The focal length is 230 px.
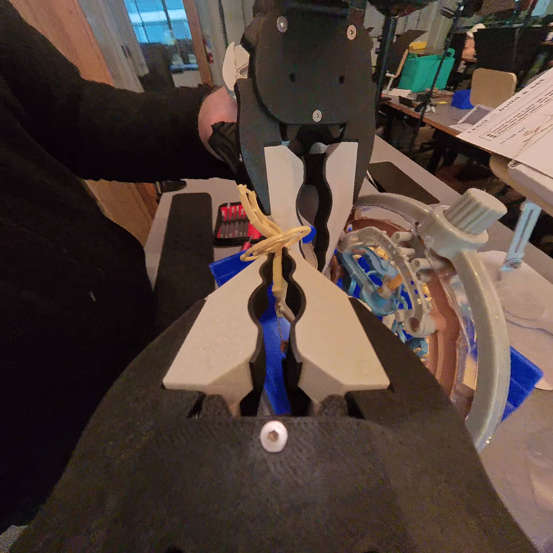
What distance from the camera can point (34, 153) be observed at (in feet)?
0.692

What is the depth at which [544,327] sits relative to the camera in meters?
0.318

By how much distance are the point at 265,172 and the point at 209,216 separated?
43.5 centimetres

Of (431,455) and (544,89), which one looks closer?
(431,455)

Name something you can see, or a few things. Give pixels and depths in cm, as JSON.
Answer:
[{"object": "white cloth", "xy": [523, 299], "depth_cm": 34.7}, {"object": "globe", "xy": [419, 284], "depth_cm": 13.0}, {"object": "cardboard box", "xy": [523, 125], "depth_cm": 30.6}, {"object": "blue bin", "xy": [520, 377], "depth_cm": 20.7}]

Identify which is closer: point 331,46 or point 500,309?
point 500,309

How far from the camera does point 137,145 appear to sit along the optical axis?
0.260 meters

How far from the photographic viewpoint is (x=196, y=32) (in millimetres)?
3756

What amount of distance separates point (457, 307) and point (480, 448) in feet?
0.220

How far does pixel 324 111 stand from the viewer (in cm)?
13.8

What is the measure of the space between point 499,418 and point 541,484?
0.233m

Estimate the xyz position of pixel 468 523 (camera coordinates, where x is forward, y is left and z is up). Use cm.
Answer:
(3.9, -3.2, -4.1)

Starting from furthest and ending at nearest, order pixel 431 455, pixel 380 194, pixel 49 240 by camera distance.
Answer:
pixel 49 240, pixel 380 194, pixel 431 455

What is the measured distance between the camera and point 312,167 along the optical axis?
6.50 inches

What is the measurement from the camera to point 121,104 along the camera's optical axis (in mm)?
252

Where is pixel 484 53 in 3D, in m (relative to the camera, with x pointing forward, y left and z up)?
(1.502, -1.349, 1.446)

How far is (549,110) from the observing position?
11.51 inches

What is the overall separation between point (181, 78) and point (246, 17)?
1.801 metres
